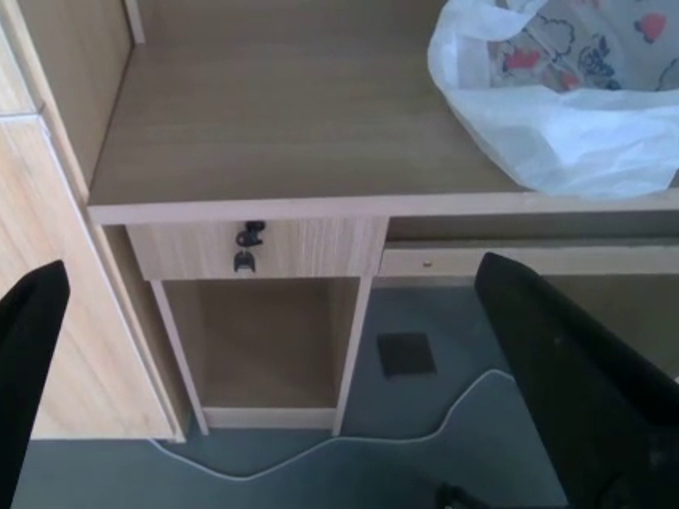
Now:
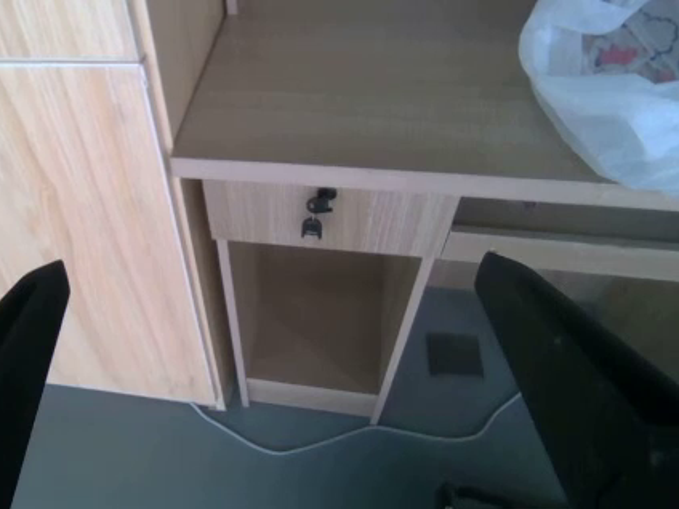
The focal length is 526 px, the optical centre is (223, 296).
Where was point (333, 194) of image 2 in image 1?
[262, 226]
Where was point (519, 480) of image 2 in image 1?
[481, 473]
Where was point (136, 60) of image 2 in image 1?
[34, 110]
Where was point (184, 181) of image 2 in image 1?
[107, 228]
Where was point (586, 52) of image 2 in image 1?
[493, 58]
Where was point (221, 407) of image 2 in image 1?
[181, 439]
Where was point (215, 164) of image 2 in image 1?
[136, 208]
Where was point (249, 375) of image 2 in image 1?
[204, 404]
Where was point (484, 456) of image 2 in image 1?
[445, 454]
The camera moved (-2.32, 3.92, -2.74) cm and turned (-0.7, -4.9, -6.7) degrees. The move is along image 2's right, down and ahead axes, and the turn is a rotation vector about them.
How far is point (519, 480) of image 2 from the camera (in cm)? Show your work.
Same point in image 1: (481, 473)
Lens distortion: small
Corrected for the turn = (481, 473) rotated by (0.7, 4.9, 6.7) degrees = (514, 506)
Disparity in y = 506 − 480 = 26 px
Pixels from centre = 506 − 296 = 210 px
Depth = (focal length × move down − pixels from centre × move ahead) / disparity = (526 × 3.92 − 210 × (-2.74)) / 26 = (2061.92 − (-575.4)) / 26 = 2637.32 / 26 = 101.4 cm
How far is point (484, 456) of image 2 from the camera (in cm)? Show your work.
Same point in image 1: (445, 454)
Lens distortion: small
Corrected for the turn = (445, 454) rotated by (0.7, 4.9, 6.7) degrees = (478, 481)
Disparity in y = 481 − 456 = 25 px
Pixels from centre = 481 − 296 = 185 px
Depth = (focal length × move down − pixels from centre × move ahead) / disparity = (526 × 3.92 − 185 × (-2.74)) / 25 = (2061.92 − (-506.9)) / 25 = 2568.82 / 25 = 102.8 cm
